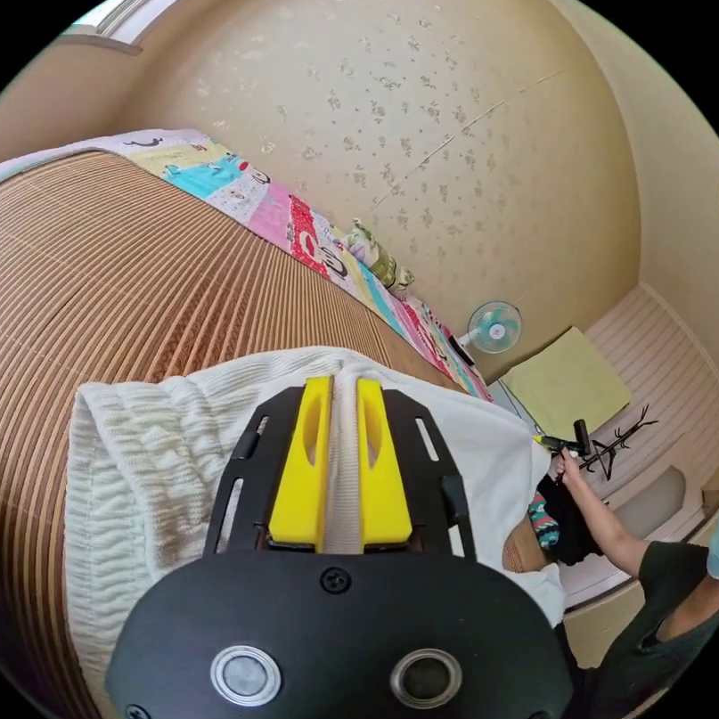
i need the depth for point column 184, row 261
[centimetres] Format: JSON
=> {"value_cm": 30.9}
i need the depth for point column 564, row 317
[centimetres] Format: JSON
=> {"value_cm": 207.4}
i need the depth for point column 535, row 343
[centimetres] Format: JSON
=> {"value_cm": 225.5}
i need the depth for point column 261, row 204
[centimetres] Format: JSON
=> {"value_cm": 71.4}
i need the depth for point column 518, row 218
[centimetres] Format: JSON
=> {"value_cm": 139.4}
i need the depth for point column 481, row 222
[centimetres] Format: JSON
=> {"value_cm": 140.6}
